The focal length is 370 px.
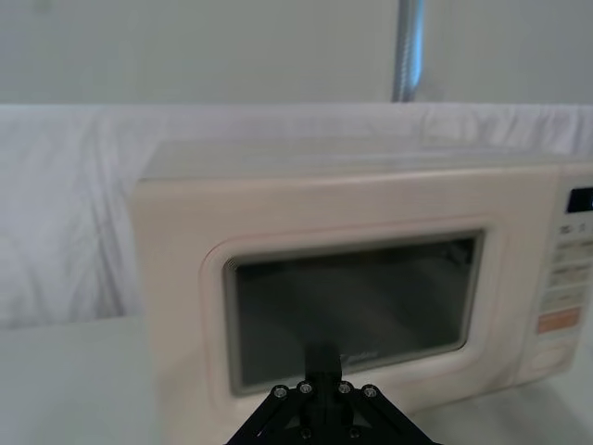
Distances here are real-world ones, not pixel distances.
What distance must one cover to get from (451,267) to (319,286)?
0.125 metres

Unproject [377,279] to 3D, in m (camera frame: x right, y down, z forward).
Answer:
(0.065, 0.047, 0.304)

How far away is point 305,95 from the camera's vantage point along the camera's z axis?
851mm

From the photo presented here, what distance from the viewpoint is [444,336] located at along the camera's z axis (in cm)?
35.0

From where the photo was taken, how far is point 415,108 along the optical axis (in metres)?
0.647

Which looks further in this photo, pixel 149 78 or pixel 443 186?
pixel 149 78

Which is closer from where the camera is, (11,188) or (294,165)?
(294,165)

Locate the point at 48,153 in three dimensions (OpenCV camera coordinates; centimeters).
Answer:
(-36.5, -10.2, 53.0)

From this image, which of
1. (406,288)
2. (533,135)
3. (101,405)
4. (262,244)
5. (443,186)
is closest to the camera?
(262,244)

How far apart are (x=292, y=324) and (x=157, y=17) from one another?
2.386 feet

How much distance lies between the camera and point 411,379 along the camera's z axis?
344 millimetres

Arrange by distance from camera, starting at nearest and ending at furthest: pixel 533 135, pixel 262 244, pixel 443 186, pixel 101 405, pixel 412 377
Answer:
pixel 262 244, pixel 443 186, pixel 412 377, pixel 101 405, pixel 533 135

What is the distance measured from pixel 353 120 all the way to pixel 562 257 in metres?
0.374

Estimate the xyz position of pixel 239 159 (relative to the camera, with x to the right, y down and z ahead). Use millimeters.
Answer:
(-52, -55, 322)

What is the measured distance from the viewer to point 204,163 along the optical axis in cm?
30.4

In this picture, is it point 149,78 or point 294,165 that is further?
point 149,78

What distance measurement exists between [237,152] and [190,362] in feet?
0.667

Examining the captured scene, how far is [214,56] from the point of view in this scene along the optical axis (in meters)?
0.785

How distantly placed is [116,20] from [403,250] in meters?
0.751

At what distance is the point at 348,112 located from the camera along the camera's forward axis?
24.33 inches

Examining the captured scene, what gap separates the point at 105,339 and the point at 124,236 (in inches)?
6.62

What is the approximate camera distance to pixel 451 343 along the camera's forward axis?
1.165 feet

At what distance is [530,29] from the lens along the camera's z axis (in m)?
0.923
